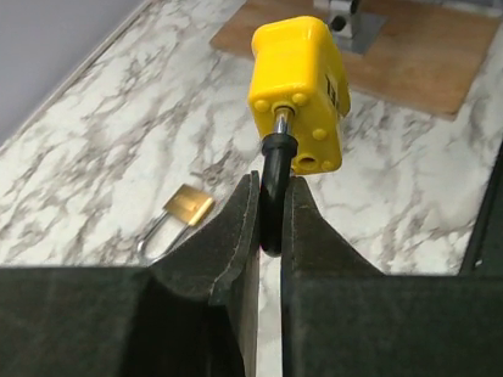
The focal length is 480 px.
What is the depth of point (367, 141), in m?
0.670
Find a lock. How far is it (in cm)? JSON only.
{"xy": [300, 79], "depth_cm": 14.9}
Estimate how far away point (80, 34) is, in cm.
88.0
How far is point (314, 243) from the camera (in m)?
0.091
